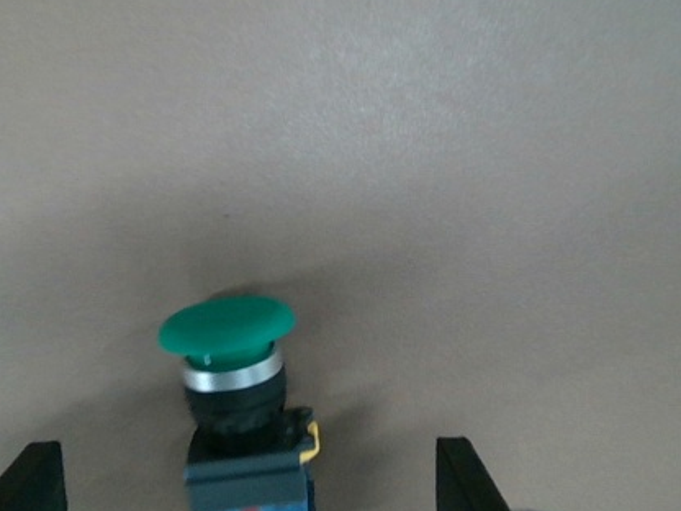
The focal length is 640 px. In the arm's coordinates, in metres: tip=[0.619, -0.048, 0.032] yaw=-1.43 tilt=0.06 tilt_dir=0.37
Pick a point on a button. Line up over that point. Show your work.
Button: pixel (243, 479)
Going straight down, the gripper lands at: (255, 417)
Offset right in the picture ≈ -0.003 m
Offset up in the picture ≈ -0.017 m
Picture right, in the arm's axes = (cos(yaw), sin(yaw)) = (cos(-1.43), sin(-1.43)) = (0.140, -0.990)
Picture up, in the arm's axes = (-sin(yaw), cos(yaw)) = (0.990, 0.140)
Move = offset right × picture right + offset up × picture up = -0.003 × (0.140, -0.990) + (-0.017) × (0.990, 0.140) = (-0.017, 0.001) m
New position = tip + move = (0.619, -0.048) + (-0.017, 0.001) = (0.602, -0.047) m
Distance to move = √((-0.017)² + 0.001²) = 0.017 m
Already lined up (within 0.02 m)? 0.017 < 0.02, so yes
